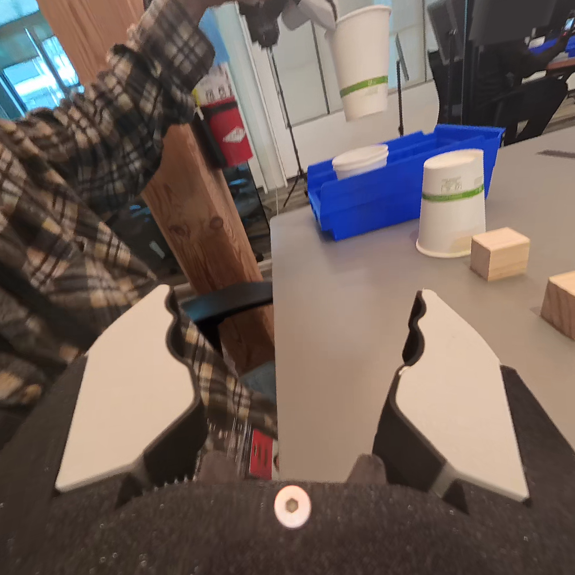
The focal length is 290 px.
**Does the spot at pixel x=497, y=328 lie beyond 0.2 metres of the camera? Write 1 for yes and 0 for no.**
1

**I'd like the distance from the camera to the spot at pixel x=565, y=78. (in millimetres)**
2253

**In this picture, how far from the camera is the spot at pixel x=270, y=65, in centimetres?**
427.3

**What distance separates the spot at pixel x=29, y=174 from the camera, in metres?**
0.324

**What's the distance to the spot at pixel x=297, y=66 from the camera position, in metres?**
4.439

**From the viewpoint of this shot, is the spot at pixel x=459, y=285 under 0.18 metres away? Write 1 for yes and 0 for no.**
0

